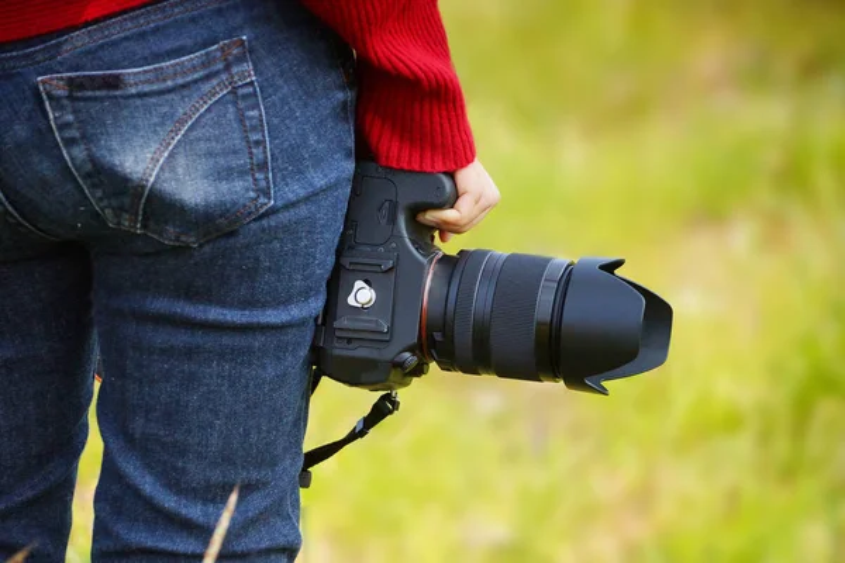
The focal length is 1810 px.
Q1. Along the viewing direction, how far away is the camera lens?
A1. About 117.5 cm.

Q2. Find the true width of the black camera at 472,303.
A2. About 12.6 cm.

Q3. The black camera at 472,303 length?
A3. About 22.1 cm.

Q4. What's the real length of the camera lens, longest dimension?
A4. About 16.1 cm.

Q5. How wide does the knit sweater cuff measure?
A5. About 8.1 cm.

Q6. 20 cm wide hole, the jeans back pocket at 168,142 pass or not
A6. Yes.

